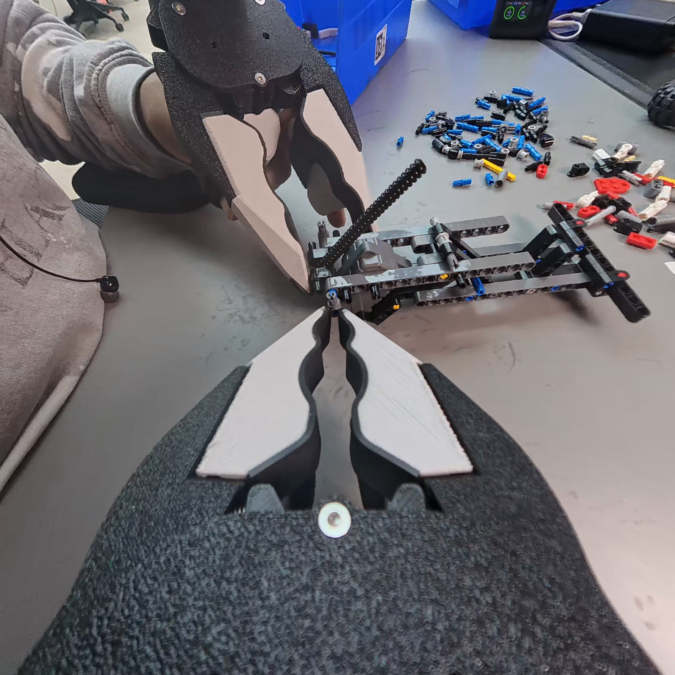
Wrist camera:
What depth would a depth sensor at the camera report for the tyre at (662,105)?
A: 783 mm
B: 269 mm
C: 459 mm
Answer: B
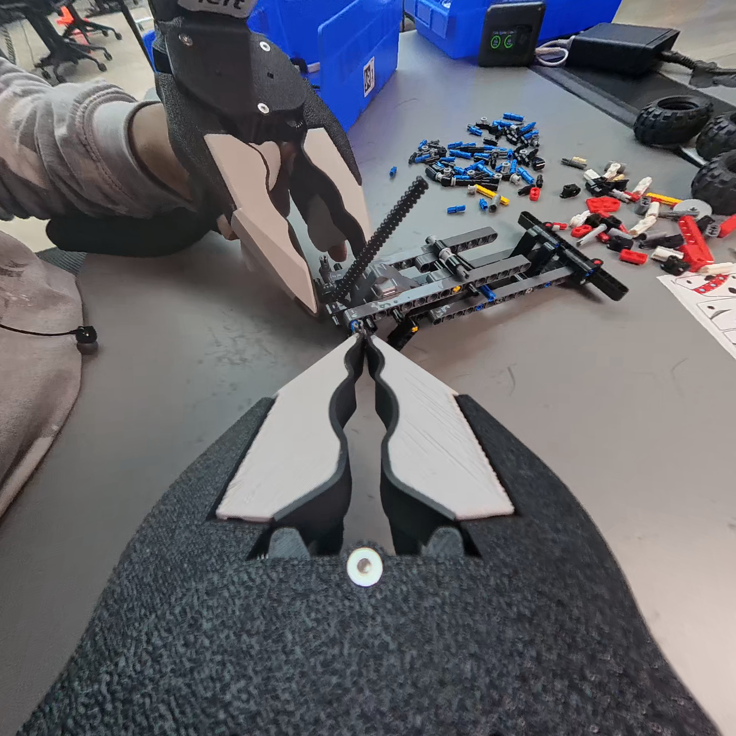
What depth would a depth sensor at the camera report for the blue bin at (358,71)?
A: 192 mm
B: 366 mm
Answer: B
